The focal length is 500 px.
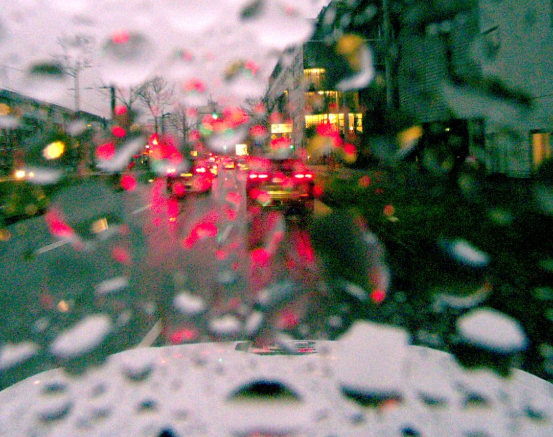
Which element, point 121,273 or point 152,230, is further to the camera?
point 152,230

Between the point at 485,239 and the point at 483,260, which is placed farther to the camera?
the point at 485,239

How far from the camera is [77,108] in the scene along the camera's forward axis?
22.4 m

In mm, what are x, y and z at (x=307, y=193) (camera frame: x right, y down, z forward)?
(764, -661, 12604)

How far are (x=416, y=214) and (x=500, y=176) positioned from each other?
1649 centimetres

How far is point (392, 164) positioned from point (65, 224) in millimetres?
33225

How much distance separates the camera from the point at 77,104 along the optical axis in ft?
73.3

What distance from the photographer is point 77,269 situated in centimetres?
715

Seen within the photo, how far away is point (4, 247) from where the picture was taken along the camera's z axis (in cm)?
891

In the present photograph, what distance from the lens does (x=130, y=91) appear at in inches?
1380

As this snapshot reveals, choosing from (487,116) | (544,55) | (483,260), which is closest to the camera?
(483,260)

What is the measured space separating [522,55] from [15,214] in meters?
21.5

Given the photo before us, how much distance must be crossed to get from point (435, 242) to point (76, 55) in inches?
811

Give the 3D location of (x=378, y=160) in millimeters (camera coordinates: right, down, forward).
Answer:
(9152, -5353, 44647)

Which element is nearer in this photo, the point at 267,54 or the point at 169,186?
the point at 169,186

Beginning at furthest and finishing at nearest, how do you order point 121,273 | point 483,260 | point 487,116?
point 487,116, point 121,273, point 483,260

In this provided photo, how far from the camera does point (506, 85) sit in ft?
77.0

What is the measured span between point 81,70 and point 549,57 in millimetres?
20759

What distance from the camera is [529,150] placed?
73.7ft

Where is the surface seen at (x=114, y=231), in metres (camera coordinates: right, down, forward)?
(-3.49, 0.24, 10.66)

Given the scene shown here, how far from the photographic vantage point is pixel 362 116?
74602 millimetres

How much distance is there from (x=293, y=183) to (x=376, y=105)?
61304mm

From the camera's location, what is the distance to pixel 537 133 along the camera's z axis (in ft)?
70.5
